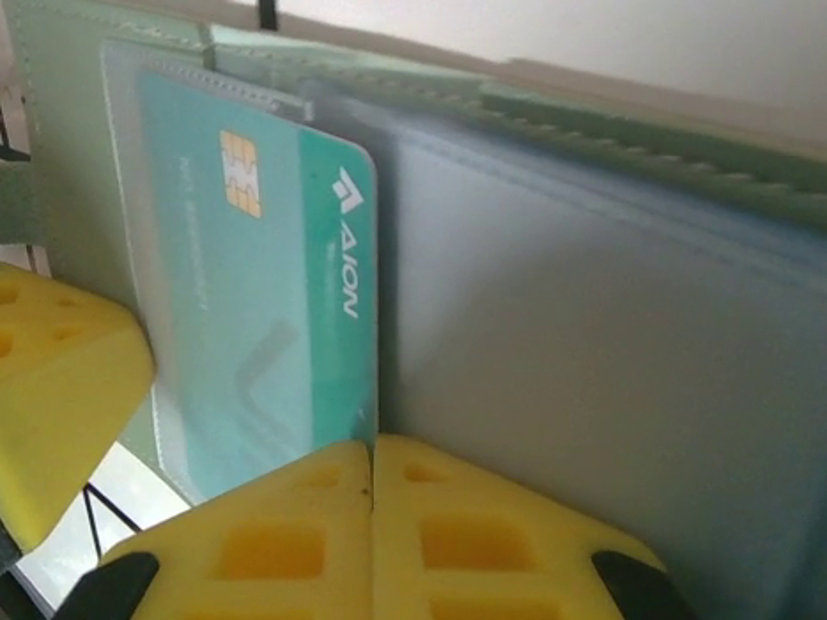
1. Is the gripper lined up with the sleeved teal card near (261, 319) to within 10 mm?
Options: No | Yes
No
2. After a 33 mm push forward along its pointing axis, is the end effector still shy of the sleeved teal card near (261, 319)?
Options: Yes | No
No
